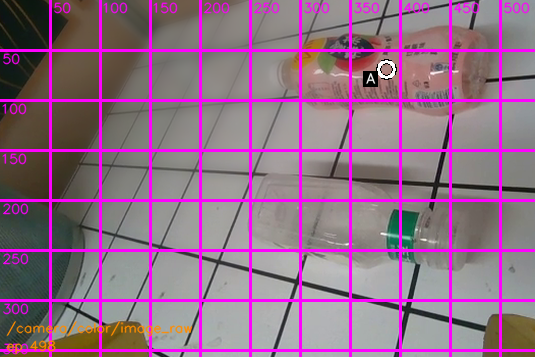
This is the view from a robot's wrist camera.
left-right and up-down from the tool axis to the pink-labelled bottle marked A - right: 64 mm, up: 15 mm
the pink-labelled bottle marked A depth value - 329 mm
